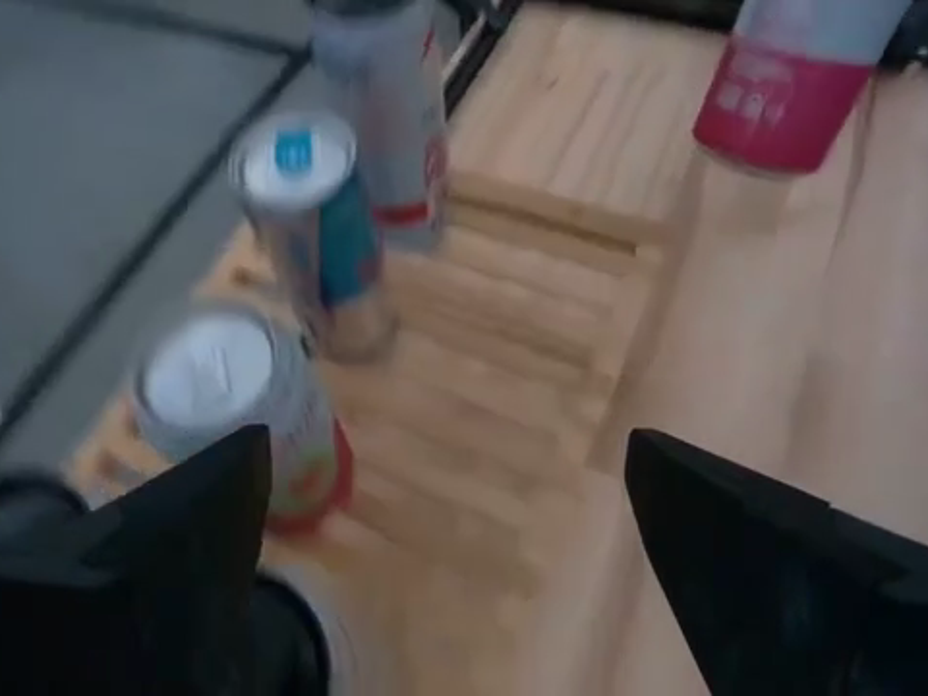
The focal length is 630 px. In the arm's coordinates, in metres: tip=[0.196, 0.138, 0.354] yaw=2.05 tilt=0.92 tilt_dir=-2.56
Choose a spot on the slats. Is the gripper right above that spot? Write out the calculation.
Slats: at (521, 331)
Spot straight below the gripper: (498, 633)
Offset right in the picture ≈ 0.024 m
Offset up in the picture ≈ 0.151 m
Picture right, in the arm's axes = (cos(yaw), sin(yaw)) = (cos(2.05), sin(2.05)) = (-0.461, 0.887)
Picture up, in the arm's axes = (-sin(yaw), cos(yaw)) = (-0.887, -0.461)
Move = offset right · picture right + offset up · picture up = 0.024 · (-0.461, 0.887) + 0.151 · (-0.887, -0.461) = (-0.145, -0.048) m
Target = tip + move = (0.196, 0.138) + (-0.145, -0.048) = (0.051, 0.090) m
Distance to move = √((-0.145)² + (-0.048)²) = 0.153 m
Lined up (within 0.02 m)? 0.153 ≥ 0.02, so no
